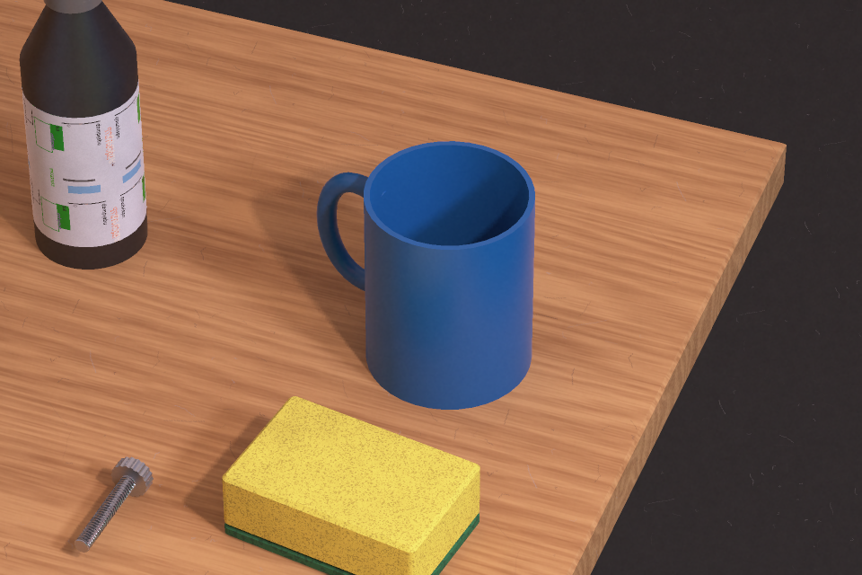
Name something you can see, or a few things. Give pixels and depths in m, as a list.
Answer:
- sponge [349,495]: 1.757 m

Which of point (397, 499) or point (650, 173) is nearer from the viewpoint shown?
point (397, 499)

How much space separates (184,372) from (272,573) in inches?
5.86

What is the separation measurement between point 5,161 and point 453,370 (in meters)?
0.307

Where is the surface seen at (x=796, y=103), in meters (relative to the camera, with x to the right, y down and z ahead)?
(0.308, -0.155, 3.193)

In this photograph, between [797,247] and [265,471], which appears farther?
[797,247]

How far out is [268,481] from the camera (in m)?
1.764

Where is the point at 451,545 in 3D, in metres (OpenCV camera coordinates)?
(0.009, 0.121, 1.771)

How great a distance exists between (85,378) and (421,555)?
0.228 metres

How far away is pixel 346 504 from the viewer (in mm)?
1752

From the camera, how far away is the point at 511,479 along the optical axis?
181.9 centimetres

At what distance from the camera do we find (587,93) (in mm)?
3204

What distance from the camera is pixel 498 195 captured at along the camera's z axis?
1.860 meters

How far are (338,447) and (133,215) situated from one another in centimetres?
21.5

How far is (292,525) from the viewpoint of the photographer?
5.777 feet

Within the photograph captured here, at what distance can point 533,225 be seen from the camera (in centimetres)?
182.6

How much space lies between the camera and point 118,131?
6.198ft

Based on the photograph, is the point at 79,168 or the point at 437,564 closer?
the point at 437,564
